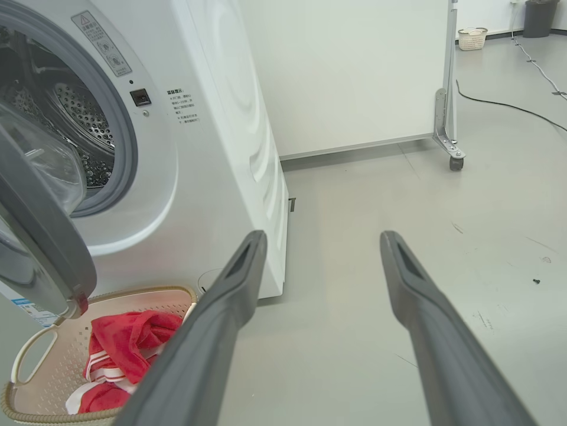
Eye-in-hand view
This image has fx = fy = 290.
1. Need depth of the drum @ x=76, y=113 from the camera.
78.1 centimetres
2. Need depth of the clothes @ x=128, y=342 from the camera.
45.4 centimetres
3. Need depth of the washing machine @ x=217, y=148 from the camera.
43.7 centimetres
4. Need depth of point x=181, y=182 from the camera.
46.9 centimetres
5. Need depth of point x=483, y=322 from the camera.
50.3 centimetres
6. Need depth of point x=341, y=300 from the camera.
62.1 centimetres
